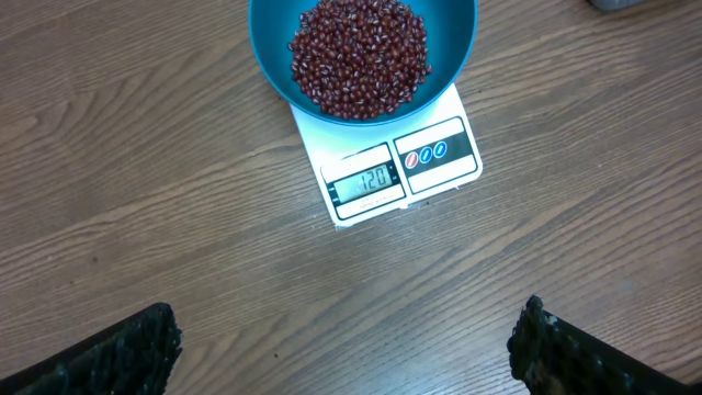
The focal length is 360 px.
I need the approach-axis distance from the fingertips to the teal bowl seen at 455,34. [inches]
9.6
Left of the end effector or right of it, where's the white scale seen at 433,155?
right
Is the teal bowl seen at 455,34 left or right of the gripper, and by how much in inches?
3.3 right
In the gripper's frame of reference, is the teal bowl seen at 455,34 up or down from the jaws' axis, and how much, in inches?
2.6 up
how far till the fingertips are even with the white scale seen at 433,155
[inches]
9.9
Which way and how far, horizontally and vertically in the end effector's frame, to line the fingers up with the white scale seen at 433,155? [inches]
3.0 right, then 1.6 down
